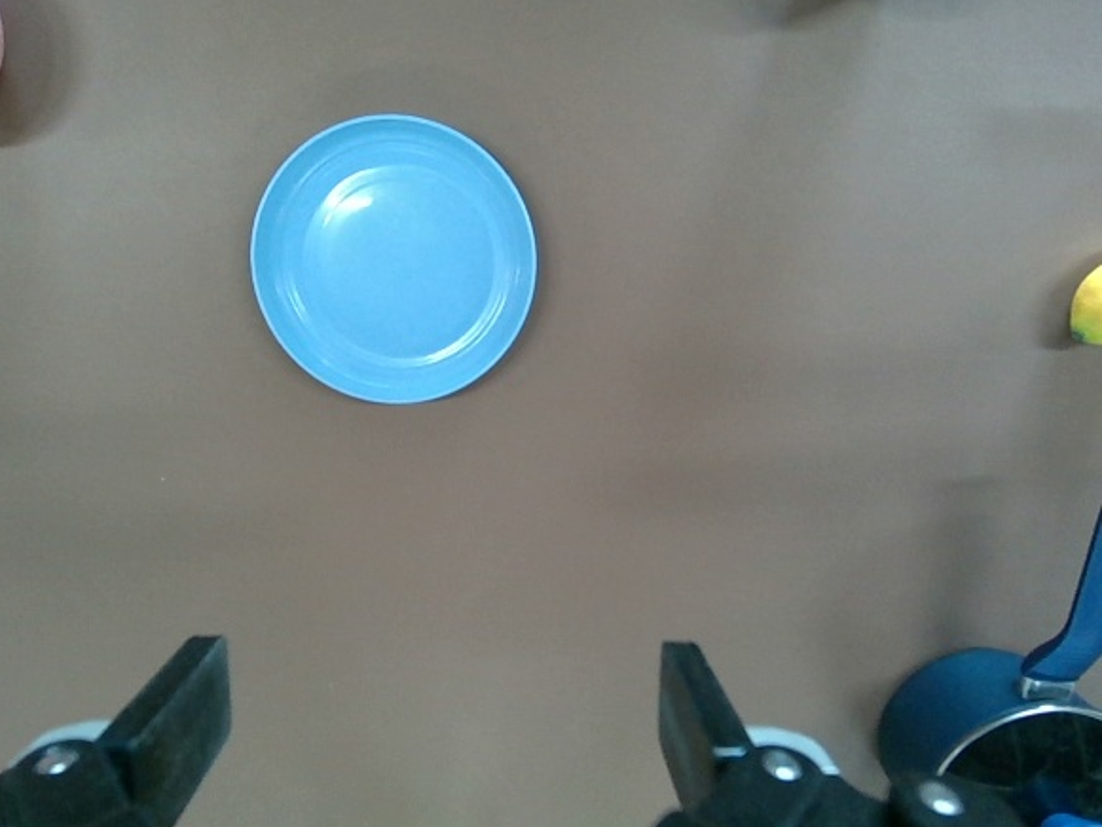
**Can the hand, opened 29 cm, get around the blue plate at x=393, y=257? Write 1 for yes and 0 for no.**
1

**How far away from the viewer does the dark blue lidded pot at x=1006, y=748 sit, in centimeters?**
52.2 cm

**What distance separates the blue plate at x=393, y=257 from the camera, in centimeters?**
52.4 cm

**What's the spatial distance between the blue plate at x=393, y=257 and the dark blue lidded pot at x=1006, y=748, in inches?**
22.2 in

